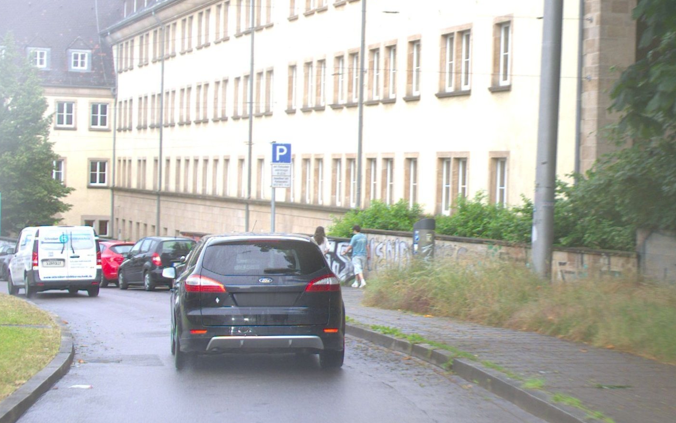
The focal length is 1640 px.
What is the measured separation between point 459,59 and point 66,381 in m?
37.2

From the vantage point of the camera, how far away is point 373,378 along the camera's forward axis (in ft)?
54.8

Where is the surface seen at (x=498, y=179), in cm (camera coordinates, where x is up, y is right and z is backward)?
(94, 472, -4798)

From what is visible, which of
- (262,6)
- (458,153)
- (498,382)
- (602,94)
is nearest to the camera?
(498,382)

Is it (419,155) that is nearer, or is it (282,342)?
(282,342)

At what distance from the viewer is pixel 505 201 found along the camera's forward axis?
47.5 metres

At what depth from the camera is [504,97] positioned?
47.7m

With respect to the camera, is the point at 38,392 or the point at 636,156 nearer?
the point at 38,392

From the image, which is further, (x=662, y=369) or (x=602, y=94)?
(x=602, y=94)

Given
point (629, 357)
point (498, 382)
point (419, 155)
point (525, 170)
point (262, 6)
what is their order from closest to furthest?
point (498, 382)
point (629, 357)
point (525, 170)
point (419, 155)
point (262, 6)

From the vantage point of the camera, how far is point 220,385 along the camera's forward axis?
15.8 meters

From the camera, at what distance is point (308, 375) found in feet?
55.4

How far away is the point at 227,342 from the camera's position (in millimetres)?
16399

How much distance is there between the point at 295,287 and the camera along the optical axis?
54.1 feet

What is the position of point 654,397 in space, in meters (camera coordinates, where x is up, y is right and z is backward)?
(-1.50, 2.57, -13.24)

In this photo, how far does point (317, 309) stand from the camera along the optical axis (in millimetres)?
16457

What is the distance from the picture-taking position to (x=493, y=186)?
48.5 meters

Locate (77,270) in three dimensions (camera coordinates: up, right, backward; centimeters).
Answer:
(-149, -666, -4214)

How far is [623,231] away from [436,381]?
20.4m

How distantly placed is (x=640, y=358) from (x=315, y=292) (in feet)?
11.8

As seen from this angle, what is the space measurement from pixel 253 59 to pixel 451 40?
27.0 meters

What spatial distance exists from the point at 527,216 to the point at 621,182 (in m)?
8.58

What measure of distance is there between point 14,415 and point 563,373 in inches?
212
